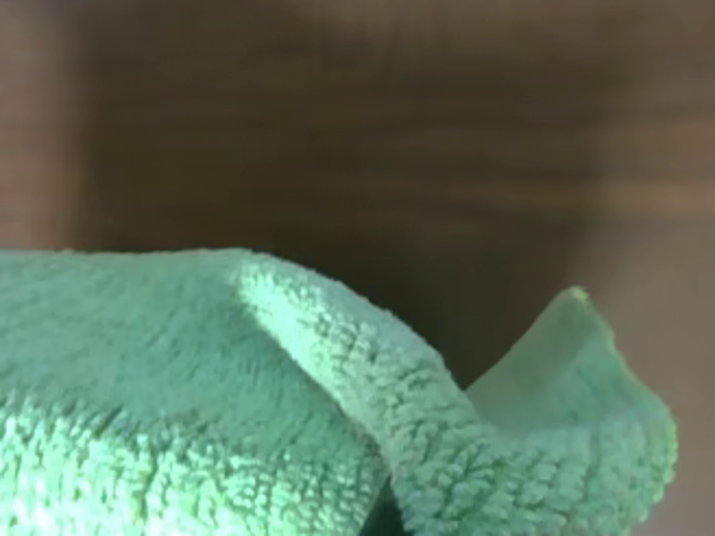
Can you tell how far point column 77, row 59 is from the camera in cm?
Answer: 37.5
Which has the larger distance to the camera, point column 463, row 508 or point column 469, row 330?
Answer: point column 469, row 330
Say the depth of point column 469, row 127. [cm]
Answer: 32.5
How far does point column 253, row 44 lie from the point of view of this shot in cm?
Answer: 35.2
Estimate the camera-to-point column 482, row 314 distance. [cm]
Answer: 32.2
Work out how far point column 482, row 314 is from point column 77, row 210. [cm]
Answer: 21.1
